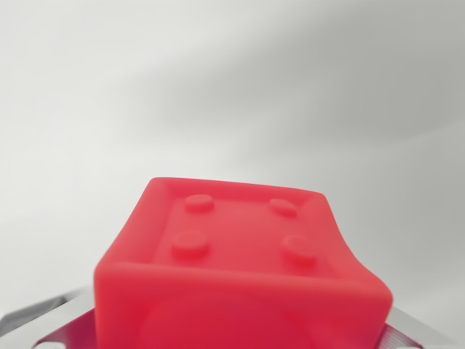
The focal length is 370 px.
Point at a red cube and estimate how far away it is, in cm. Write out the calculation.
Pixel: (213, 265)
Edges: (99, 263), (360, 263)
Apparent size = 360 - 99 = 261 px
Physical size ~ 5.2 cm
Depth = focal length * physical size / apparent size = 370 * 5.2 / 261 = 7.4 cm
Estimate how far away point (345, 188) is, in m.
0.256
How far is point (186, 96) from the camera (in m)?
0.238
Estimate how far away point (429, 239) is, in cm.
26.8
